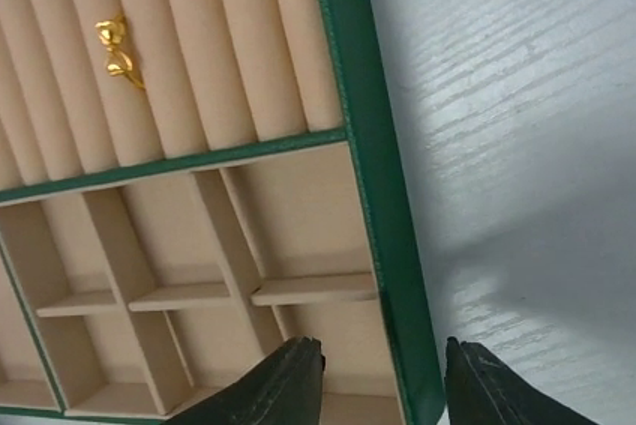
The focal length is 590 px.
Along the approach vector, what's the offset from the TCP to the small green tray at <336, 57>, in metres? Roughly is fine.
I'd say 0.04 metres.
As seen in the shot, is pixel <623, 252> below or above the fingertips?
Pixel <623, 252> appears above the fingertips in the shot.
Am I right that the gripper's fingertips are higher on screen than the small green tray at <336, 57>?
No.
